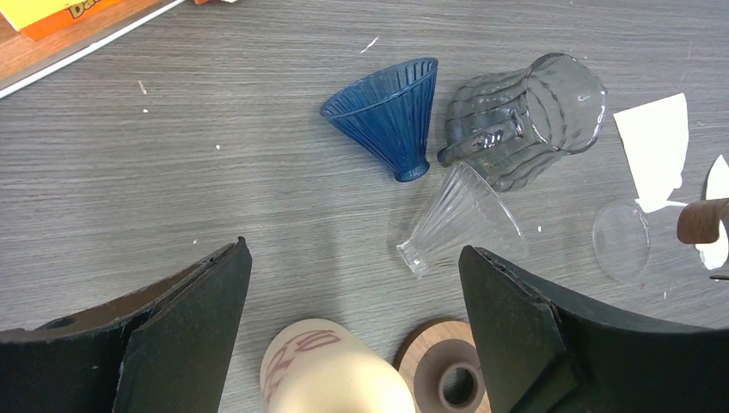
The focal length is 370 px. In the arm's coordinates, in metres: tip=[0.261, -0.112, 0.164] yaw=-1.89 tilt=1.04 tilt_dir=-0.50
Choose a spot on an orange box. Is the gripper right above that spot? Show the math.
Orange box: at (28, 30)
Where the gripper would land: (300, 256)
Offset right in the picture ≈ -0.175 m
Offset up in the picture ≈ 0.136 m
Picture right, in the arm's axes = (cos(yaw), sin(yaw)) = (cos(-1.89), sin(-1.89)) = (-0.314, -0.949)
Picture up, in the arm's axes = (-sin(yaw), cos(yaw)) = (0.949, -0.314)
Move = offset right × picture right + offset up × picture up = -0.175 × (-0.314, -0.949) + 0.136 × (0.949, -0.314) = (0.184, 0.123) m
Goal = tip + move = (0.261, -0.112) + (0.184, 0.123) = (0.445, 0.011) m
Distance to move = √(0.184² + 0.123²) = 0.221 m
Lined up (within 0.02 m)? 0.221 ≥ 0.02, so no
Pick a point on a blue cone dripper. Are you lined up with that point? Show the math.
Blue cone dripper: at (378, 109)
Where the gripper would land: (300, 256)
Offset right in the picture ≈ 0.040 m
Offset up in the picture ≈ 0.099 m
Picture right, in the arm's axes = (cos(yaw), sin(yaw)) = (cos(-1.89), sin(-1.89)) = (-0.314, -0.949)
Picture up, in the arm's axes = (-sin(yaw), cos(yaw)) = (0.949, -0.314)
Move = offset right × picture right + offset up × picture up = 0.040 × (-0.314, -0.949) + 0.099 × (0.949, -0.314) = (0.081, -0.069) m
Goal = tip + move = (0.261, -0.112) + (0.081, -0.069) = (0.342, -0.181) m
Distance to move = √(0.081² + (-0.069)²) = 0.106 m
Lined up (within 0.02 m)? 0.106 ≥ 0.02, so no
